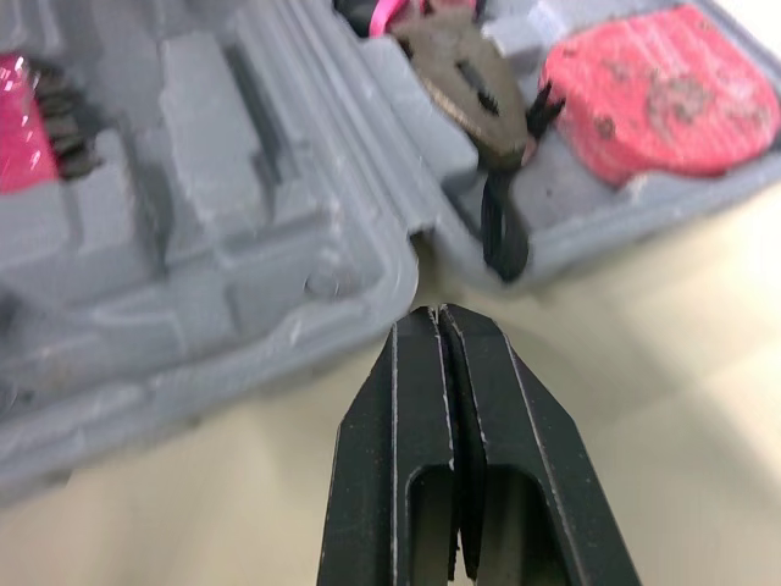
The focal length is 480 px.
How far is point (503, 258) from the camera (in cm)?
10.0
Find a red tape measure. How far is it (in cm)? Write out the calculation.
Position in the image: (659, 79)
Opposite edges: (567, 137), (751, 61)
Span in pixels = sqrt((751 - 567)^2 + (137 - 61)^2) = 199 px
Real span ≈ 5.2 cm
Depth = focal length * real span / span in pixels = 480 * 5.2 / 199 = 12.5 cm
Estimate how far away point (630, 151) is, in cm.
11.4
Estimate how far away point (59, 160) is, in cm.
10.7
